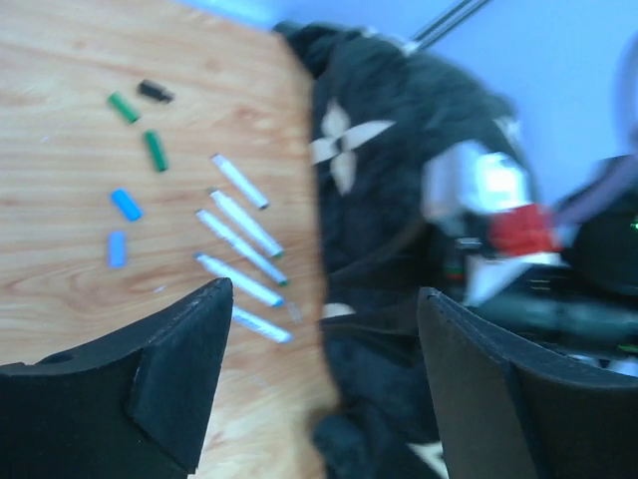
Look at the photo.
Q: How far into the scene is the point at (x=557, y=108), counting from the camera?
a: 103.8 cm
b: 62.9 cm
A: b: 62.9 cm
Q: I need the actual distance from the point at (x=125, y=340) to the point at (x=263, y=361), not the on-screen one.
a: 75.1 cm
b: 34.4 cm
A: b: 34.4 cm
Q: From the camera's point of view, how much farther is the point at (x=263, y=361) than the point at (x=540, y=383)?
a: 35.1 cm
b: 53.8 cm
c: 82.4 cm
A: a: 35.1 cm
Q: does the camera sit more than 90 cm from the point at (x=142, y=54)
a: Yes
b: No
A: b: No
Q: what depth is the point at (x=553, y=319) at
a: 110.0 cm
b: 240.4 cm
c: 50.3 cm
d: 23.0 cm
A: d: 23.0 cm
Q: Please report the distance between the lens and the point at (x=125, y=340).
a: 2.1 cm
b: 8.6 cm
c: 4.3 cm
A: b: 8.6 cm
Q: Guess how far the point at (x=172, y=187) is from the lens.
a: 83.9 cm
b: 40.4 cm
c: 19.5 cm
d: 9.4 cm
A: b: 40.4 cm
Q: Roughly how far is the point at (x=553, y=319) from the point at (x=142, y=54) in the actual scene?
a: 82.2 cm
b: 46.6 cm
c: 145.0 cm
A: b: 46.6 cm
